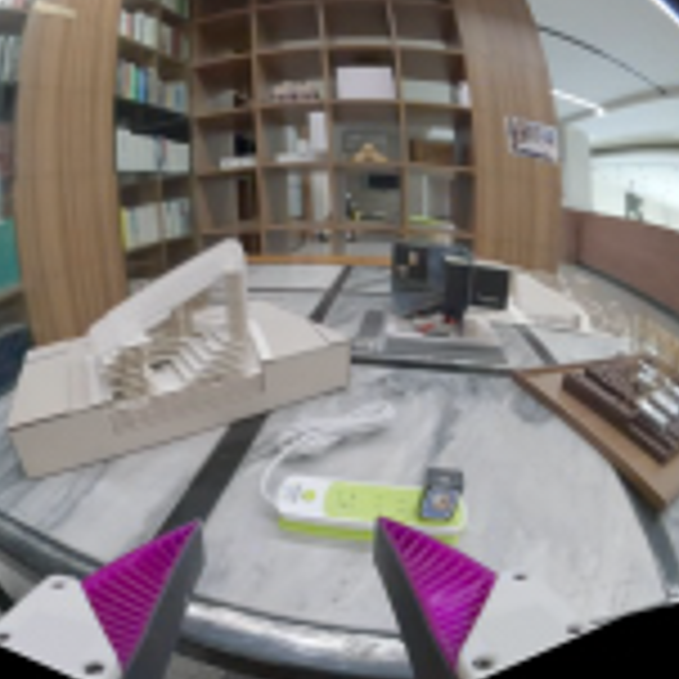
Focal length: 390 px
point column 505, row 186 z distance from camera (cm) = 264.1
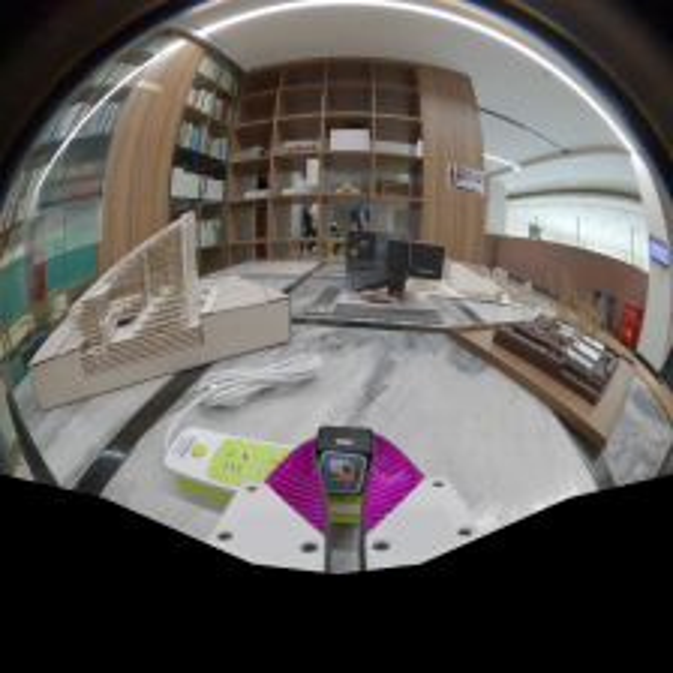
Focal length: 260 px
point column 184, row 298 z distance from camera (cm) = 35.8
